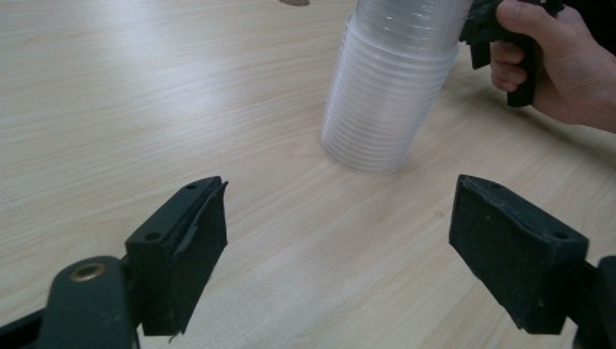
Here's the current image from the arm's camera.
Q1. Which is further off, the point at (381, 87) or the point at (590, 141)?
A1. the point at (590, 141)

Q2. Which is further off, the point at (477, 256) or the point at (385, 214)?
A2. the point at (385, 214)

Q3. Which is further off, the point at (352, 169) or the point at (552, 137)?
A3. the point at (552, 137)

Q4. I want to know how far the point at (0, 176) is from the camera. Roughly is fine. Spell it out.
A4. one hundred eighty-six millimetres

